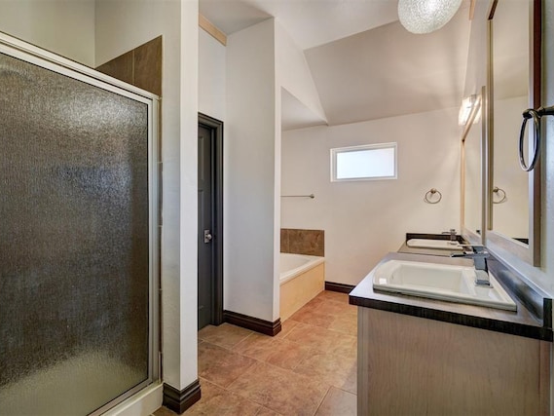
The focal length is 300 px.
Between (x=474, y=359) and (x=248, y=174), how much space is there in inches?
82.5

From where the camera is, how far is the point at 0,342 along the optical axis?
1.16m

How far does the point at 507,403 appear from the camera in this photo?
98 centimetres

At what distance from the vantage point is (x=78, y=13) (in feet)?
7.33

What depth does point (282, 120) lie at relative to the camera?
12.1 ft

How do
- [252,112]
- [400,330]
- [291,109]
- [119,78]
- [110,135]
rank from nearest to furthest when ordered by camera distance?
[400,330]
[110,135]
[119,78]
[252,112]
[291,109]

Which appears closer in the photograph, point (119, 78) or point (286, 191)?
point (119, 78)

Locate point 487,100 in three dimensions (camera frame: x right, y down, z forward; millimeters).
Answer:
(1162, -592, 1664)

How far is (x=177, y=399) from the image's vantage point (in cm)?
165

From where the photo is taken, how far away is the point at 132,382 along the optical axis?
1.62 meters

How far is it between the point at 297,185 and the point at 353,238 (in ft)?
3.44

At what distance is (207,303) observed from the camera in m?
2.78

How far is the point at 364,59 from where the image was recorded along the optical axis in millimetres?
2986

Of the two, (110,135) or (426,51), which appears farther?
(426,51)

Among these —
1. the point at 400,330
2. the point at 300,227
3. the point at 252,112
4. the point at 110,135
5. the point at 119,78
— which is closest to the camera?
the point at 400,330

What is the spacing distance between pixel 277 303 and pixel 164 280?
124cm

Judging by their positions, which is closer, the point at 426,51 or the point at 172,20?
the point at 172,20

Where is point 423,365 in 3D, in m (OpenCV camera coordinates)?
(0.54, 0.58, 1.11)

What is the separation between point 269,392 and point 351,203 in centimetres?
249

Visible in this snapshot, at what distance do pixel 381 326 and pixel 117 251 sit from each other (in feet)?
4.40

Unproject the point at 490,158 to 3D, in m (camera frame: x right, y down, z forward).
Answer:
(1.15, -0.27, 1.63)

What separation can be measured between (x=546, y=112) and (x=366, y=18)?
2.17 meters

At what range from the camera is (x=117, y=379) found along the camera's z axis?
61.0 inches
